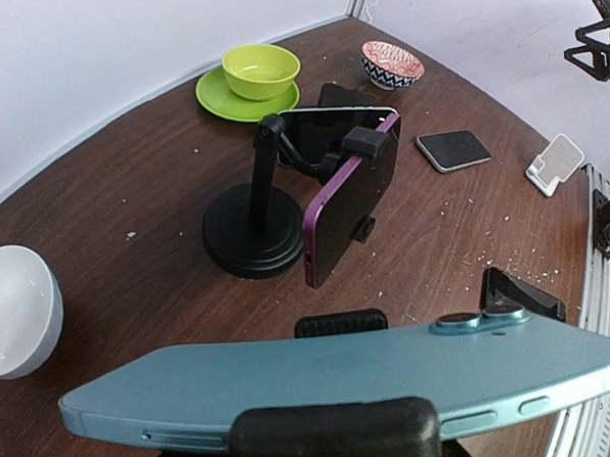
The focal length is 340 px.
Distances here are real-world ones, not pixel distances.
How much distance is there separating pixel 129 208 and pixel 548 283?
561mm

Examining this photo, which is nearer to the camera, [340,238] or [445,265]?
[340,238]

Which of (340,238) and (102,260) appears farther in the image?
(102,260)

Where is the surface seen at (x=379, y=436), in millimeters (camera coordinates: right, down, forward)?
(12, 33, 47)

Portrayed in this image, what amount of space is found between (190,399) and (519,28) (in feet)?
2.889

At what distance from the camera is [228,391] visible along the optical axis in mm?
74

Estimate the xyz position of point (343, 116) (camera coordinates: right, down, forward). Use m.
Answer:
(0.045, -0.133, 0.390)

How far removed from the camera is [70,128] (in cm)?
38.4

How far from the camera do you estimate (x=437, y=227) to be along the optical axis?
421mm

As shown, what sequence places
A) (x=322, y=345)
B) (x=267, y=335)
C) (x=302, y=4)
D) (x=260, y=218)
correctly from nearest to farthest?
(x=322, y=345)
(x=267, y=335)
(x=260, y=218)
(x=302, y=4)

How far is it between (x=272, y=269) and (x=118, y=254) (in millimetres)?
163

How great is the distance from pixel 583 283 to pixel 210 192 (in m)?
0.577

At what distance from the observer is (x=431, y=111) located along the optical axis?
1.878ft

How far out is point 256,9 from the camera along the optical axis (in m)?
0.537

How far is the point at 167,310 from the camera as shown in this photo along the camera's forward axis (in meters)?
0.300

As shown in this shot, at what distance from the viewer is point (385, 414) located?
50 mm

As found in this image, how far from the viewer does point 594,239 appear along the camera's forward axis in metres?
0.490

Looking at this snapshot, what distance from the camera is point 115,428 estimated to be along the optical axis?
6.0 centimetres

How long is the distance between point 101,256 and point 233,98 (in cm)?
28.8

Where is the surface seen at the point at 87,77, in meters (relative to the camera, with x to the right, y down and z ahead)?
(-0.285, -0.201, 0.362)

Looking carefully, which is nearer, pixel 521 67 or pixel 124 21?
pixel 124 21

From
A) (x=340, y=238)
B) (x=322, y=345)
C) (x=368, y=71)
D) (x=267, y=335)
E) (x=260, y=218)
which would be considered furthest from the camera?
(x=368, y=71)

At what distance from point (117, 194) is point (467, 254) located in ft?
1.421
